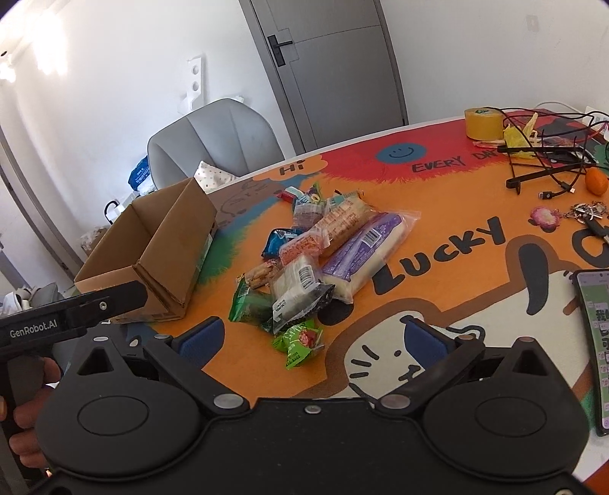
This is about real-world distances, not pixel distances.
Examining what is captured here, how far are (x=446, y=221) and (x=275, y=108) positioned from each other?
1.76 metres

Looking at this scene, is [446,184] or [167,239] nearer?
[167,239]

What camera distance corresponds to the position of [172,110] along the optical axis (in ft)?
5.38

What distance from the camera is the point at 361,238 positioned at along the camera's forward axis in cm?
28.4

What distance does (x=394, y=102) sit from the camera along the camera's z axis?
5.804ft

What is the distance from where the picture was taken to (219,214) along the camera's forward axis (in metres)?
0.50

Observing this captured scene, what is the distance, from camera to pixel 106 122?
5.167ft

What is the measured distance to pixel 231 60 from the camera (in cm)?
149.2

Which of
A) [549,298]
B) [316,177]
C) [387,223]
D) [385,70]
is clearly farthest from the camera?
[385,70]

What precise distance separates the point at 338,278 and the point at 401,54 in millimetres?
1804

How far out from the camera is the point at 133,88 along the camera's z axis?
147.3cm

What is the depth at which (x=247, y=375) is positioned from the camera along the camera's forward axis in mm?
239

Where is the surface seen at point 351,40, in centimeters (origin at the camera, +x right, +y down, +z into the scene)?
(24.7, -137.3, 147.5)

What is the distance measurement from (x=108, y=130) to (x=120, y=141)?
0.15 metres

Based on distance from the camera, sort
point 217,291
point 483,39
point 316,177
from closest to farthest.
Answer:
point 217,291 < point 316,177 < point 483,39

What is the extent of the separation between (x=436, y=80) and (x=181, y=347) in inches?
62.49

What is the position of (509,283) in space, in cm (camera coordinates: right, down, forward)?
(18.7, 3.1, 22.3)

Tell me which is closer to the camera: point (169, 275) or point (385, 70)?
point (169, 275)

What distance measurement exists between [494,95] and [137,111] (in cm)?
215.3

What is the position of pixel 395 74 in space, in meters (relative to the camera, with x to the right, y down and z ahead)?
(0.567, -1.222, 1.634)

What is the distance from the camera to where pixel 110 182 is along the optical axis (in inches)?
74.61

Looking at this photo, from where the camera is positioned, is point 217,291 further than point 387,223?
Yes

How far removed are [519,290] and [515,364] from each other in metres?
0.20
